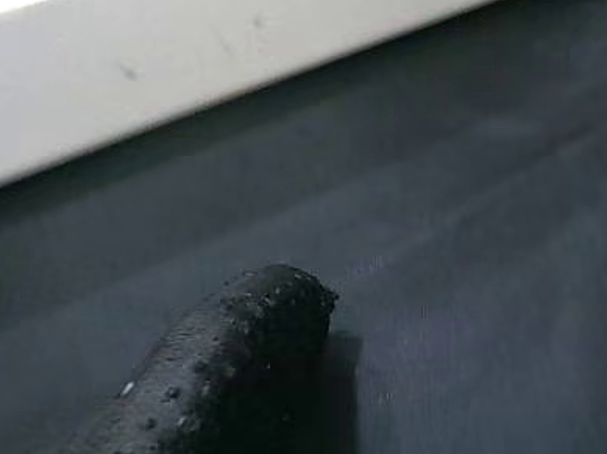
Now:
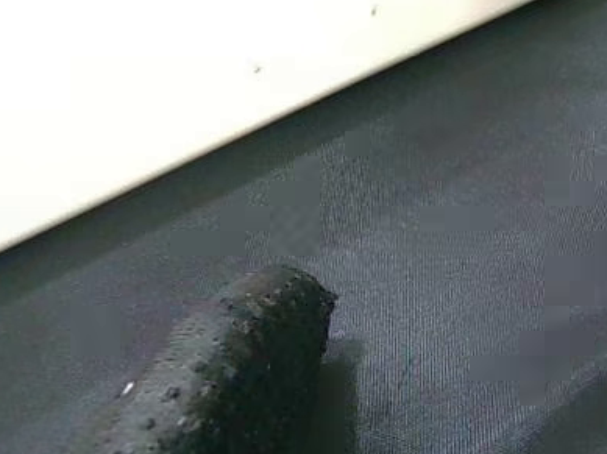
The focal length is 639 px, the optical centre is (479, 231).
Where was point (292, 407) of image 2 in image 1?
on the gripper
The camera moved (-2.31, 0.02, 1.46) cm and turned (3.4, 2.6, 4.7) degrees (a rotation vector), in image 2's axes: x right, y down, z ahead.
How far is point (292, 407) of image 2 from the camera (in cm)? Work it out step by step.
In image 1: it moves with the camera, so can't triangulate
Depth: about 8.2 cm
